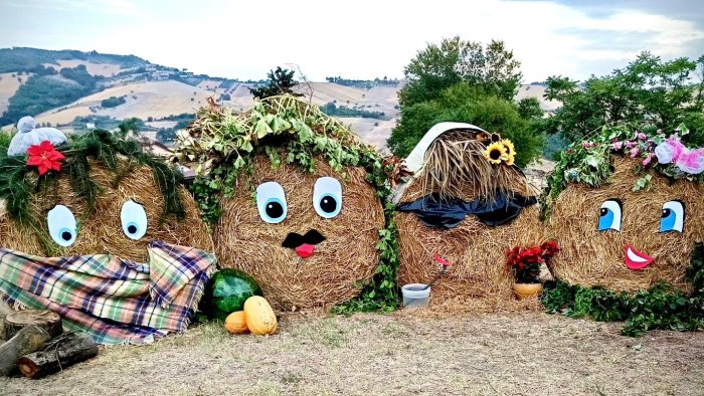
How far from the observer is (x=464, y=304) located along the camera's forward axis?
6.59 meters

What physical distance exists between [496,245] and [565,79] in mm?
10008

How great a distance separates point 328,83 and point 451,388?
154 ft

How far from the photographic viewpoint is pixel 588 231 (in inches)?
262

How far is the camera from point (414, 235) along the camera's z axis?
666 cm

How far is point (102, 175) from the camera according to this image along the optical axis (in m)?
5.77

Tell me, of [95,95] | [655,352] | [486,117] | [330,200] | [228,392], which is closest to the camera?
[228,392]

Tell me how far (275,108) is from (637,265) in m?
4.36

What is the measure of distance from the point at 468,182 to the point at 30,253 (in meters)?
4.53

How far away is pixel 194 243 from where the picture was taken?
612cm

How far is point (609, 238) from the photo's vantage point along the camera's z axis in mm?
6625

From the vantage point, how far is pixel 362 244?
654 cm

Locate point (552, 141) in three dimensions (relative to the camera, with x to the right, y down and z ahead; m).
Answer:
(11.09, -3.14, 32.59)

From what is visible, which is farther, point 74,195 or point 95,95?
point 95,95

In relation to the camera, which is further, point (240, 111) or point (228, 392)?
point (240, 111)

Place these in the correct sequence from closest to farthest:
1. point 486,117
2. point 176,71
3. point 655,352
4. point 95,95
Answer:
point 655,352 < point 486,117 < point 95,95 < point 176,71

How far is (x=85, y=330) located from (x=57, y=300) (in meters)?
0.38

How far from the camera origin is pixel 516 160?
80.9ft

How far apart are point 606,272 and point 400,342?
2.69 metres

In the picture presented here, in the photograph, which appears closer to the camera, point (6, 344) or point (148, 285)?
point (6, 344)

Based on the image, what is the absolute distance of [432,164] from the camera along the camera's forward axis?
21.7ft

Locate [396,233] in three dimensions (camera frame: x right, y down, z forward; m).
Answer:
(0.51, 0.40, 6.69)

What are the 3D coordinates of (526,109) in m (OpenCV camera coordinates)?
(9.06, -4.62, 30.61)
